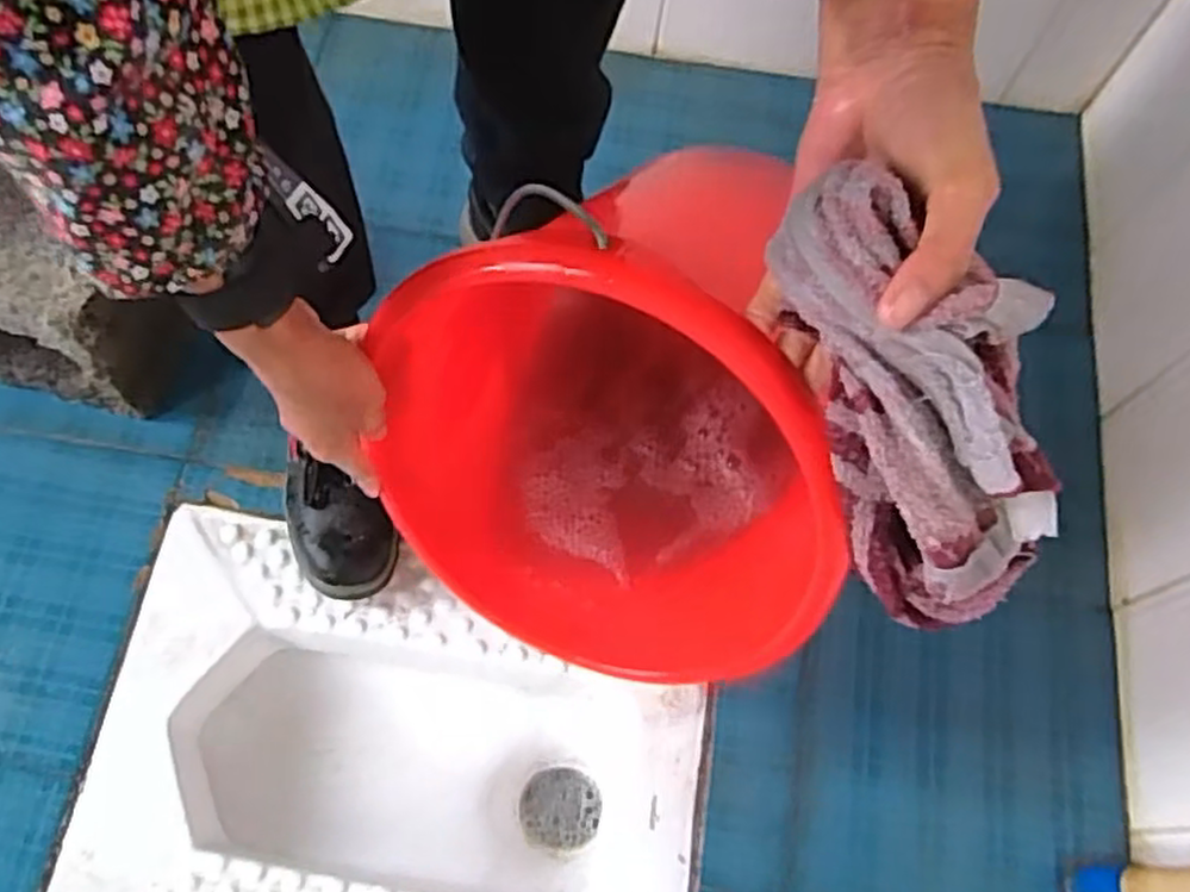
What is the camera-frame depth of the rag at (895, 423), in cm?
34.2
